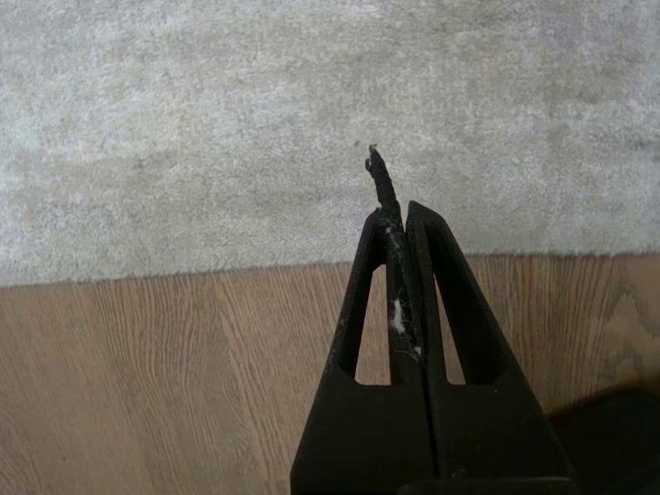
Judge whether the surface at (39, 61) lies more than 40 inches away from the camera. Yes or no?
no
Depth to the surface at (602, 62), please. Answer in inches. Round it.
16 inches
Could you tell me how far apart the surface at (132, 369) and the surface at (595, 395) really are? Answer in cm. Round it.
49 centimeters
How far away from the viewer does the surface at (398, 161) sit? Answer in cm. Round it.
45 centimeters
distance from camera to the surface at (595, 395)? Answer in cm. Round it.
55 centimeters
